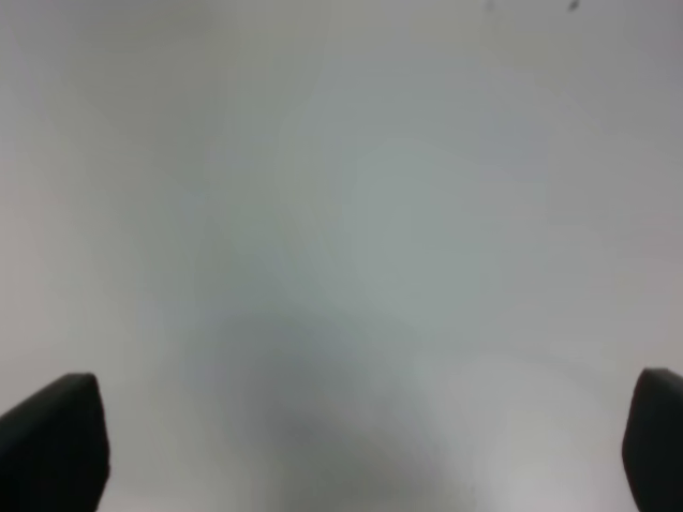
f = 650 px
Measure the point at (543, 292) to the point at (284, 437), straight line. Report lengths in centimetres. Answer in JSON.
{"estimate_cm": 14.9}

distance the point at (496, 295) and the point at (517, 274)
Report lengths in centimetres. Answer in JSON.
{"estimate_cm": 1.3}

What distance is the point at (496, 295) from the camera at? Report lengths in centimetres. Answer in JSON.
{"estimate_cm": 30.4}

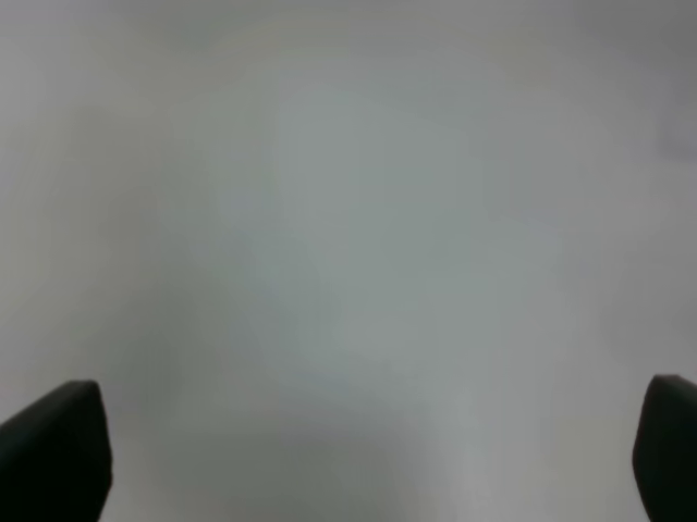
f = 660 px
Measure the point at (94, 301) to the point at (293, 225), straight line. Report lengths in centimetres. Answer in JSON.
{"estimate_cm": 11.6}

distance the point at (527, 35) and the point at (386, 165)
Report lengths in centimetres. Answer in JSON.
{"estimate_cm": 10.4}

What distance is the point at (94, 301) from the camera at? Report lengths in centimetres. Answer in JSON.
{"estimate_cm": 36.3}

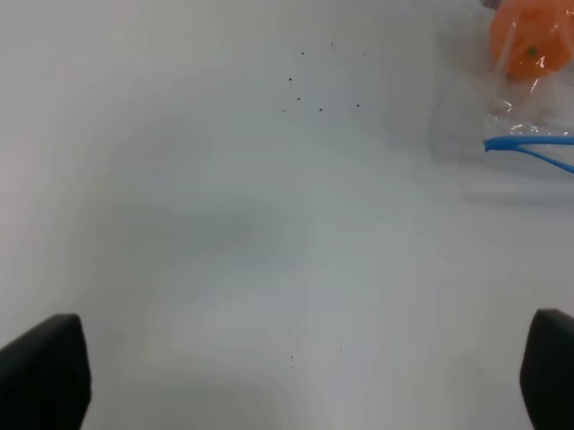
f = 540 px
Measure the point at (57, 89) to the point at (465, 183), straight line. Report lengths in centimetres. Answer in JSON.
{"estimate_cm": 36.6}

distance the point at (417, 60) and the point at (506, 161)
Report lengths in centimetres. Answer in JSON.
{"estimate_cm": 13.1}

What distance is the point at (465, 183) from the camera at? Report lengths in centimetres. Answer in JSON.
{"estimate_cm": 43.6}

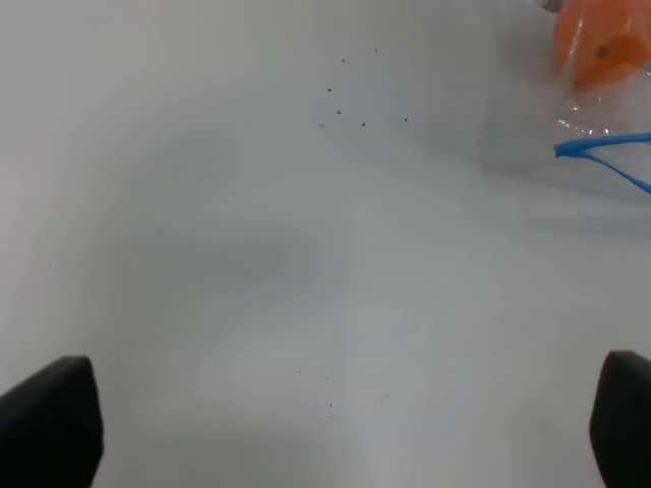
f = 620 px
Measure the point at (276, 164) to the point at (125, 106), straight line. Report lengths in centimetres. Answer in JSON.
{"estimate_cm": 13.6}

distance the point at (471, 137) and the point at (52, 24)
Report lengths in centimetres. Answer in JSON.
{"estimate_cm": 37.6}

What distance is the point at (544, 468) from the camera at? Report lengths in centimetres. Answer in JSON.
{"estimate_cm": 34.4}

